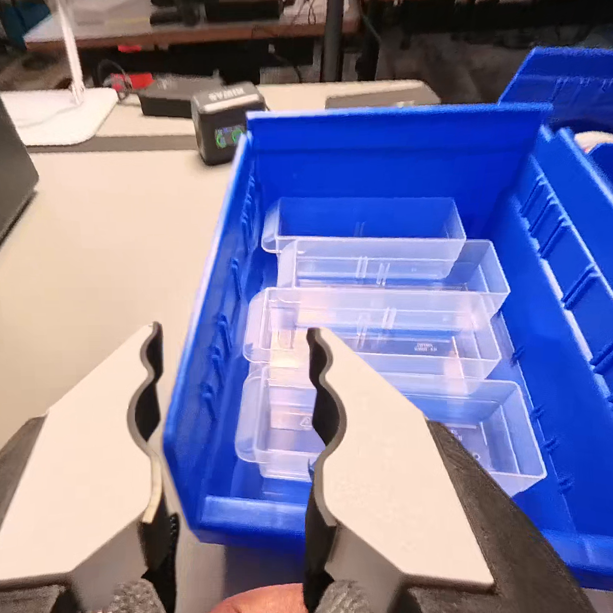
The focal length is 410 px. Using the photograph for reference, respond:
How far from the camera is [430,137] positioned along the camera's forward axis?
349 mm

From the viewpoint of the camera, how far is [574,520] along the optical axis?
0.225 meters

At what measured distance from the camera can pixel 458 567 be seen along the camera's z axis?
0.064 metres

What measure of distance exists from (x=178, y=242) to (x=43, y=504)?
35.5cm

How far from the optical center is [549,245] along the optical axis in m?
0.299

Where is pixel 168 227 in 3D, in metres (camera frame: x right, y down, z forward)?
(-0.143, -0.074, 0.411)

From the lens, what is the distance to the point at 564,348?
26.3cm

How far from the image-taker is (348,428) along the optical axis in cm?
9.1

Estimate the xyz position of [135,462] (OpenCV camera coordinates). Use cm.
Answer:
(-3.4, 3.1, 7.3)

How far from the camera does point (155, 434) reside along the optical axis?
0.248 meters

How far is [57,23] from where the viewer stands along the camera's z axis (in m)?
1.689

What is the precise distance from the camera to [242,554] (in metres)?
0.201

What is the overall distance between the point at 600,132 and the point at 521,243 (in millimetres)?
364

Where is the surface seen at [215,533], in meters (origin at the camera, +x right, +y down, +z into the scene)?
(-0.042, 0.104, 0.167)
